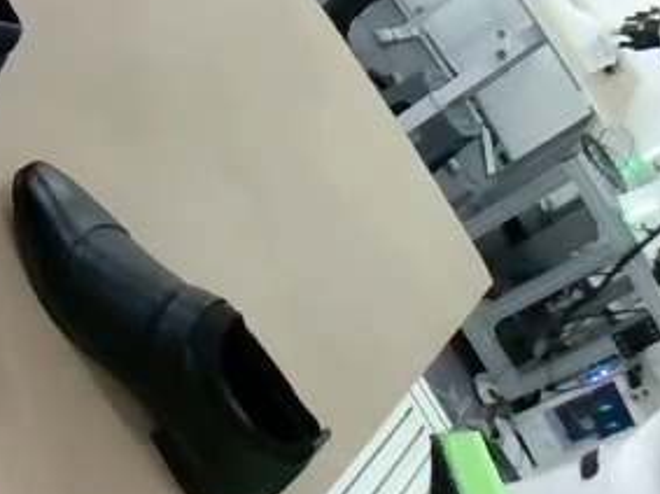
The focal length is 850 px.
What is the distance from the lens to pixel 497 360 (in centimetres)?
291.6

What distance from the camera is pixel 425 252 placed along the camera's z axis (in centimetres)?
100.4

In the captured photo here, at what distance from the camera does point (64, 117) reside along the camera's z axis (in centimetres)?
63.0

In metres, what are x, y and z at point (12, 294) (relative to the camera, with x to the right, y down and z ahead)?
(-0.202, 0.031, 0.517)

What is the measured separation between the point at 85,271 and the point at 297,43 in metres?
0.564

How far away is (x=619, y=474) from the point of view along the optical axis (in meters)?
0.893

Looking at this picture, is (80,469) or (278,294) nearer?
(80,469)

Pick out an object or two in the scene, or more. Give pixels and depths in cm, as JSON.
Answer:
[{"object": "lone shoe", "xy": [166, 343], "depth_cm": 50.5}]

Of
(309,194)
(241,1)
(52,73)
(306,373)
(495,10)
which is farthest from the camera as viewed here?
(495,10)

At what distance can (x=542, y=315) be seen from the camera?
2.945m

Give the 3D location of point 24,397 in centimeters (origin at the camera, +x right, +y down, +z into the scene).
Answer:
(-18.5, 9.3, 49.0)

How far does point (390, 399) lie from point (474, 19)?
320.4 cm

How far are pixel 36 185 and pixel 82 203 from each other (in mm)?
34

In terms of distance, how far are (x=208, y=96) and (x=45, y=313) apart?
0.331 meters

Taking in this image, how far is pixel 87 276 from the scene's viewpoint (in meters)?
0.518

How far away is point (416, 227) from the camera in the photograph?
1013 millimetres

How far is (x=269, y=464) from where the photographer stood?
1.695 ft

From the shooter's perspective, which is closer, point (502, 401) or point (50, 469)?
point (50, 469)
